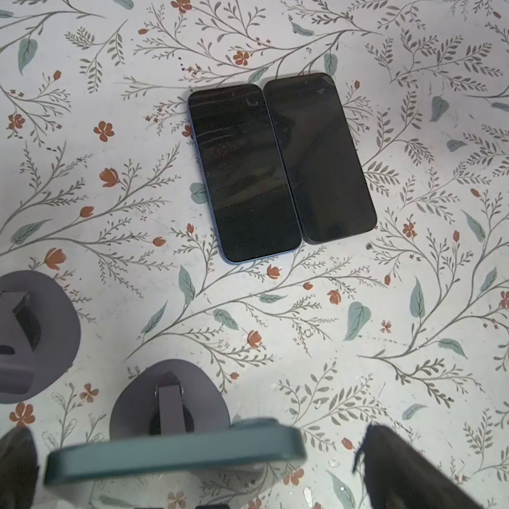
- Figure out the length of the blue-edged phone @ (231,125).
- I make the blue-edged phone @ (231,125) about 14.5 centimeters.
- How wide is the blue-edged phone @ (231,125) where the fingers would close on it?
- Around 7.0 centimeters across.
